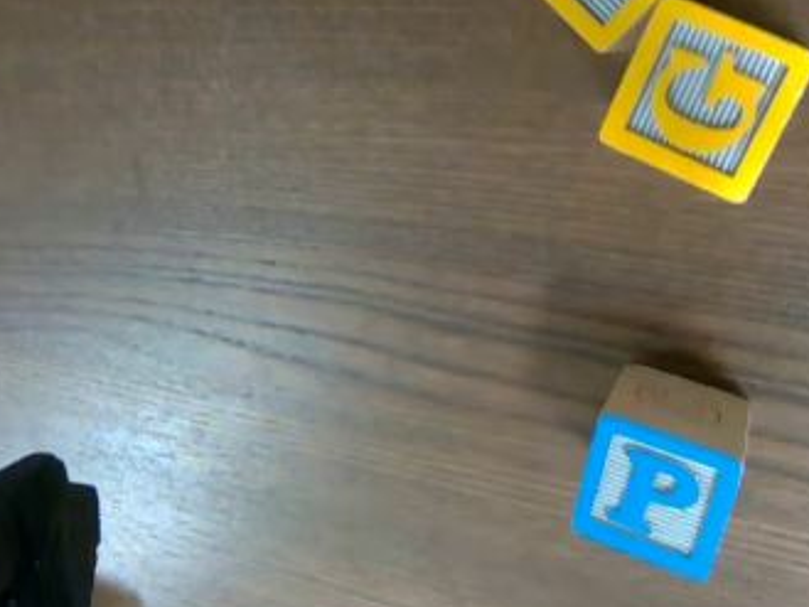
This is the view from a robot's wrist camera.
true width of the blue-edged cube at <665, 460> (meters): 0.029
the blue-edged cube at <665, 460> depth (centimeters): 16.2
